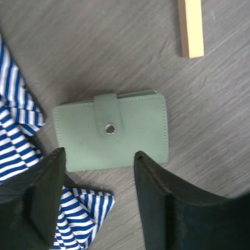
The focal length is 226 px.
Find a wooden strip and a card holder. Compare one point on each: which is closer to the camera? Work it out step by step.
Wooden strip: at (190, 26), depth ≈ 18.1 cm
Card holder: at (112, 131), depth ≈ 20.6 cm
Depths: 18.1 < 20.6
Answer: wooden strip
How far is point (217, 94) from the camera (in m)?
0.220
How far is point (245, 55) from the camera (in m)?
0.206
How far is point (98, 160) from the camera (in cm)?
22.6
